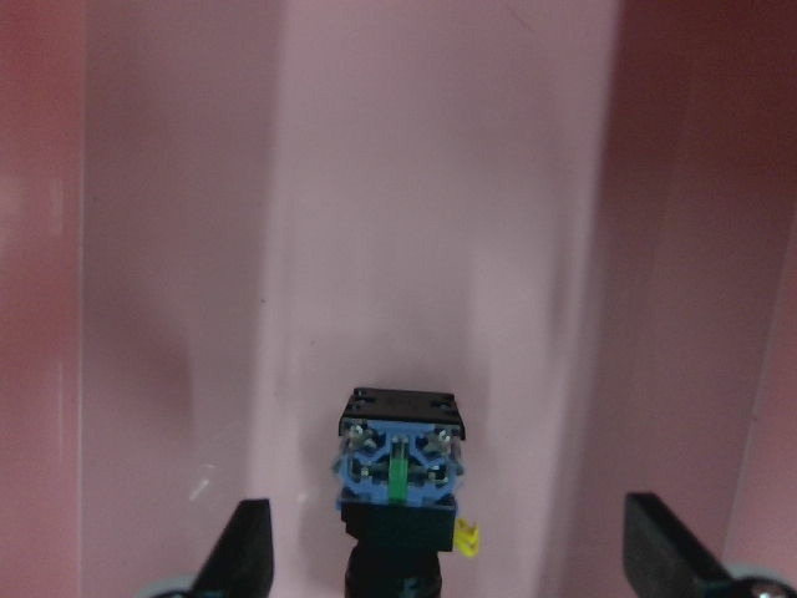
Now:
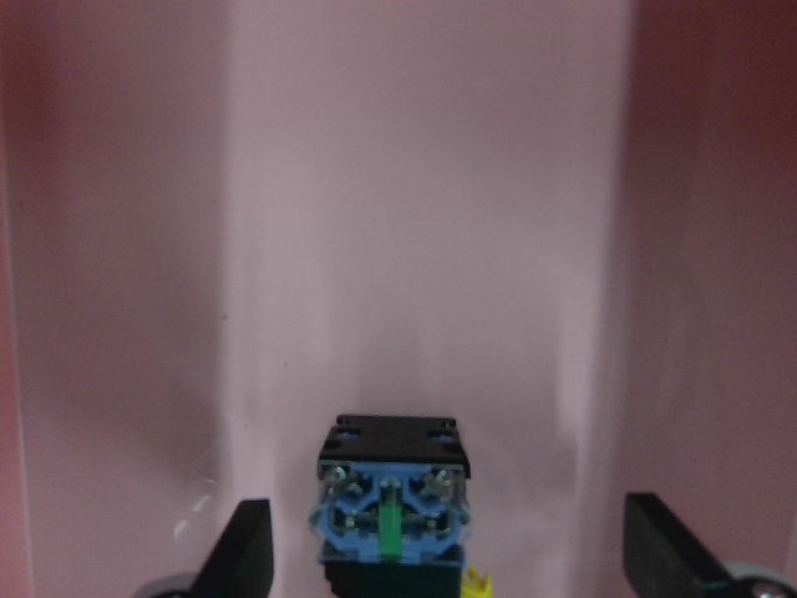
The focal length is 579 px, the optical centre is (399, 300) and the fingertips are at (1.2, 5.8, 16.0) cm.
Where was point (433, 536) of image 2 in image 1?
[433, 484]
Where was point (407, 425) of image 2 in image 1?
[414, 396]
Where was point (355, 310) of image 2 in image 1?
[375, 299]
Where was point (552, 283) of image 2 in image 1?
[540, 283]
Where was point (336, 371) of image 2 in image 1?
[356, 350]
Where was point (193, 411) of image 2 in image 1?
[230, 382]
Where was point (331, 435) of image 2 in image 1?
[351, 401]
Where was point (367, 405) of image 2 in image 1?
[380, 381]
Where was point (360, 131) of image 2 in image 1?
[386, 148]
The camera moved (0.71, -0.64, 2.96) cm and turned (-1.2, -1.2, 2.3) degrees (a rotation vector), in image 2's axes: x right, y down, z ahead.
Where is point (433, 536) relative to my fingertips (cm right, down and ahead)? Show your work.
Same point in image 1: (433, 484)
Lens distortion: small
Without the rotation = (433, 484) rotated by (1.2, 1.2, -2.3) degrees = (452, 469)
Parallax in y = 469 - 536 = -67 px
Pixels from centre = 469 - 300 = 169 px
Depth = (focal length * move down - pixels from centre * move ahead) / parallax = (579 * (-0.64) - 169 * 2.96) / (-67) = (-370.56 - 500.24) / (-67) = -870.8 / (-67) = 13.0 cm
Right of the camera = (x - centre x) * depth / focal length = (433 - 399) * 13.0 / 579 = 0.8 cm
Down from the camera = (y - centre y) * depth / focal length = (536 - 300) * 13.0 / 579 = 5.3 cm
From the fingertips = (right, down, depth) - fingertips = (0.8, 5.3, 13.0) - (1.2, 5.8, 16.0) = (-0.4, -0.5, -3.0) cm
If I closed now, would that point be between the fingertips? maybe
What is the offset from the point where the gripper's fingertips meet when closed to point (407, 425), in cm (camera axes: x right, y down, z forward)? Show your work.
Same point in image 1: (414, 396)
Lens distortion: small
Without the rotation = (414, 396) rotated by (1.2, 1.2, -2.3) degrees = (430, 383)
Parallax in y = 383 - 425 = -42 px
Pixels from centre = 383 - 300 = 83 px
Depth = (focal length * move down - pixels from centre * move ahead) / parallax = (579 * (-0.64) - 83 * 2.96) / (-42) = (-370.56 - 245.68) / (-42) = -616.24 / (-42) = 14.7 cm
Right of the camera = (x - centre x) * depth / focal length = (407 - 399) * 14.7 / 579 = 0.2 cm
Down from the camera = (y - centre y) * depth / focal length = (425 - 300) * 14.7 / 579 = 3.2 cm
From the fingertips = (right, down, depth) - fingertips = (0.2, 3.2, 14.7) - (1.2, 5.8, 16.0) = (-1.0, -2.6, -1.3) cm
If I closed now, would that point be between the fingertips? no
